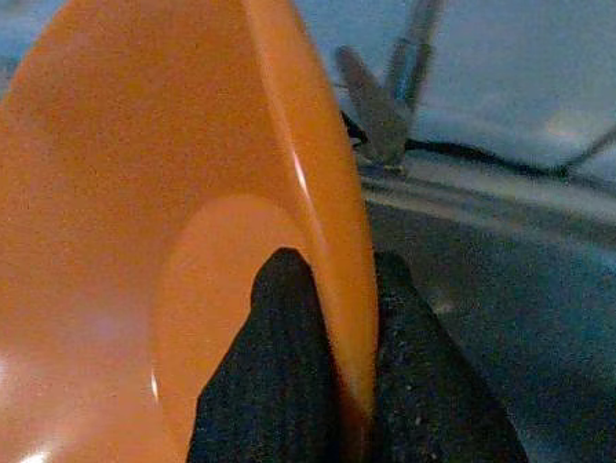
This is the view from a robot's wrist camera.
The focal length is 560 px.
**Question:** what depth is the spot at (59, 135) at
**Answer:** 0.192 m.

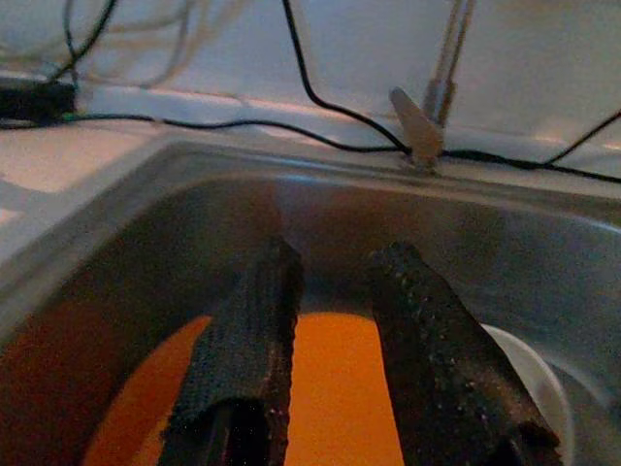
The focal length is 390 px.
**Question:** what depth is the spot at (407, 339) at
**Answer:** 0.072 m.

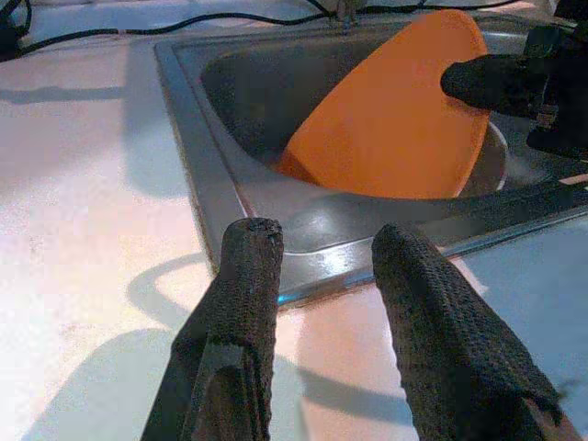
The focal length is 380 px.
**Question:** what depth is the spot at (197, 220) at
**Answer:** 0.190 m.

